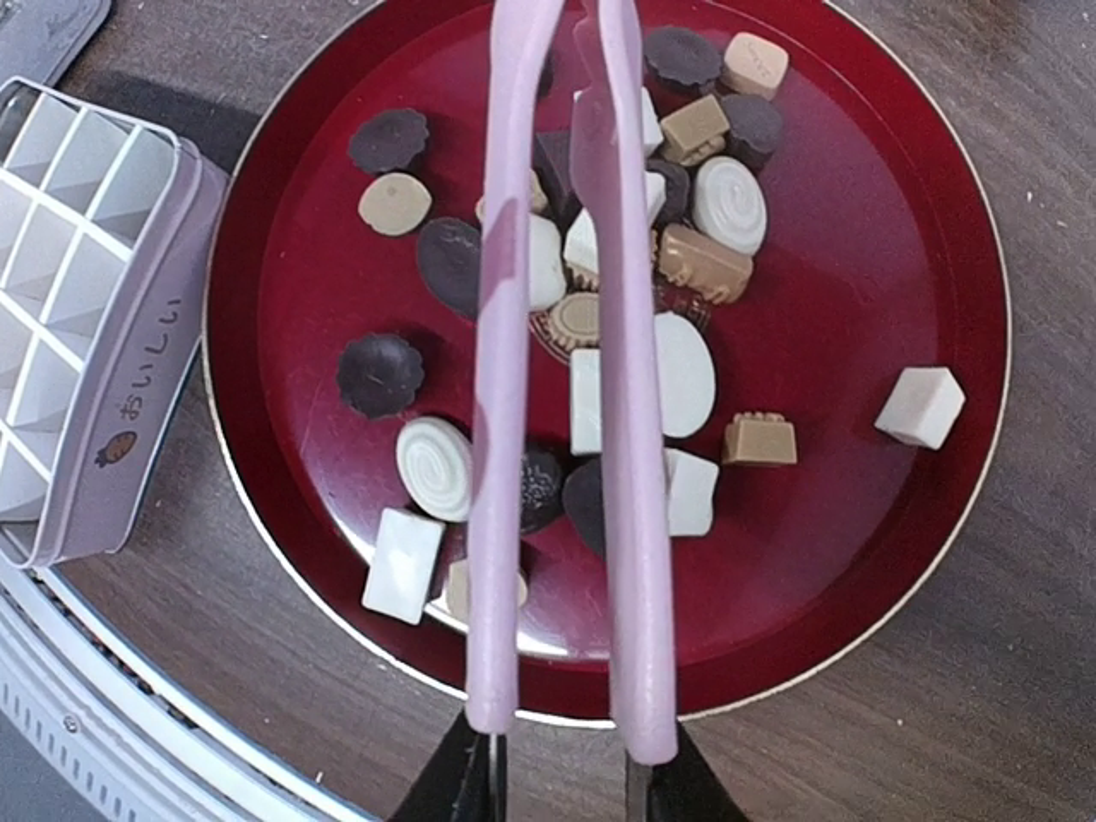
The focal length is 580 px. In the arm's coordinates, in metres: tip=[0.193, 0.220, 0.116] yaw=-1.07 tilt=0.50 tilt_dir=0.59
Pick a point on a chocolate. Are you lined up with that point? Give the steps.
Chocolate: at (382, 375)
Where the gripper would land: (580, 587)
Offset right in the image ≈ -0.063 m
Offset up in the image ≈ 0.073 m
Image right, in the arm's axes = (cos(yaw), sin(yaw)) = (cos(-1.07), sin(-1.07)) = (0.480, -0.877)
Image up, in the arm's axes = (-sin(yaw), cos(yaw)) = (0.877, 0.480)
Move = offset right * image right + offset up * image up = -0.063 * (0.480, -0.877) + 0.073 * (0.877, 0.480) = (0.034, 0.090) m
Goal = tip + move = (0.193, 0.220) + (0.034, 0.090) = (0.227, 0.310) m
Length of the move = sqrt(0.034^2 + 0.090^2) = 0.096 m
Lined up (within 0.02 m)? 0.096 >= 0.02, so no
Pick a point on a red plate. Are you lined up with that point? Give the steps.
Red plate: at (881, 274)
Where the gripper would land: (580, 587)
Offset right in the image ≈ 0.121 m
Offset up in the image ≈ 0.112 m
Image right, in the arm's axes = (cos(yaw), sin(yaw)) = (cos(-1.07), sin(-1.07)) = (0.480, -0.877)
Image up, in the arm's axes = (-sin(yaw), cos(yaw)) = (0.877, 0.480)
Move = offset right * image right + offset up * image up = 0.121 * (0.480, -0.877) + 0.112 * (0.877, 0.480) = (0.156, -0.052) m
Goal = tip + move = (0.193, 0.220) + (0.156, -0.052) = (0.349, 0.168) m
Length of the move = sqrt(0.156^2 + (-0.052)^2) = 0.164 m
Lined up (within 0.02 m)? 0.164 >= 0.02, so no
